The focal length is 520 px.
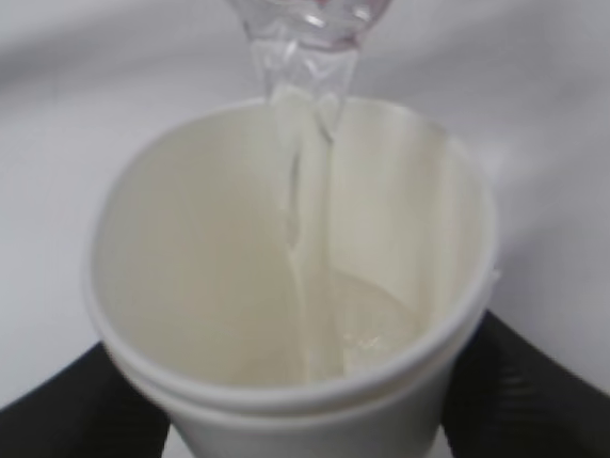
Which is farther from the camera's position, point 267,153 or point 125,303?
point 267,153

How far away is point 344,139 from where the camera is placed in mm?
119

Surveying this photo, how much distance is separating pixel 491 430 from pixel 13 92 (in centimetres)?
37.5

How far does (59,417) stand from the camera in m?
0.072

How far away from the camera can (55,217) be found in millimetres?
272

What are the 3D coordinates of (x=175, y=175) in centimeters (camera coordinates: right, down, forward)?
(-2.7, -1.1, 10.9)

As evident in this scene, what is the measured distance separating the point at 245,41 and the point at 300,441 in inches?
12.59

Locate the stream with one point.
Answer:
(307,238)

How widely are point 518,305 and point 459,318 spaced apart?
0.363 feet

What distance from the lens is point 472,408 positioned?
0.314 ft

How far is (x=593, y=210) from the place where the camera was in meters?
0.219

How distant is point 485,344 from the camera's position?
0.091 meters

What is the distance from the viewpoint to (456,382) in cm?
10.3

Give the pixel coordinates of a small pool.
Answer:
(368,328)

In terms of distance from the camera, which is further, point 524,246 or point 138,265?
point 524,246

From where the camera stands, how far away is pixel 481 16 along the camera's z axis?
32.2 cm

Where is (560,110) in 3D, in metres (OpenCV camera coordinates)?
(0.127, -0.059, 0.259)

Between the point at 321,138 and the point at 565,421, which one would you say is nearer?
the point at 565,421

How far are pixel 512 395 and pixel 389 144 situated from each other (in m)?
0.056
